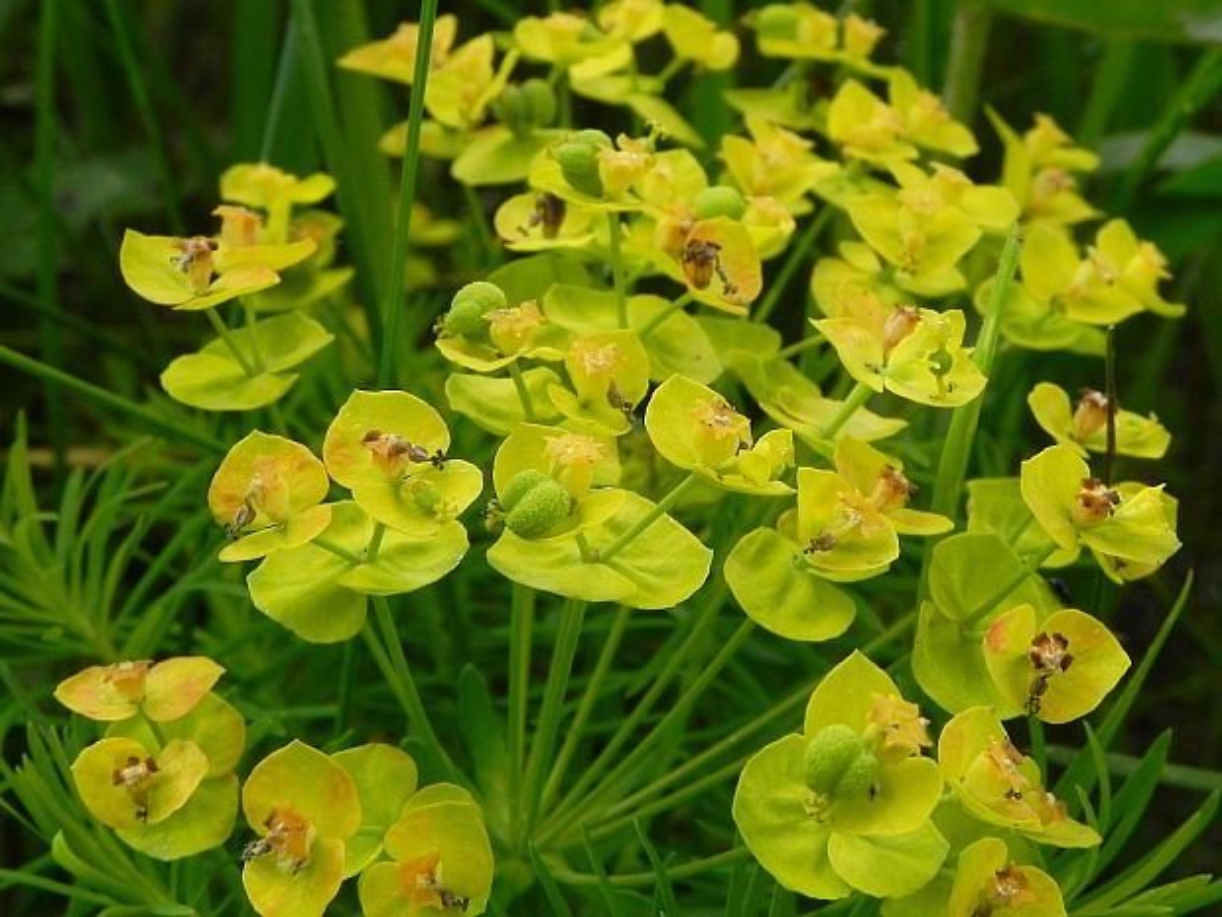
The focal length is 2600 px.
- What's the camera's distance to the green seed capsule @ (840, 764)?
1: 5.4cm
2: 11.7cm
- 2: 11.7cm
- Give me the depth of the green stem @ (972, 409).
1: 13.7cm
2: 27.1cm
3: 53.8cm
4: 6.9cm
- 1: 13.7cm
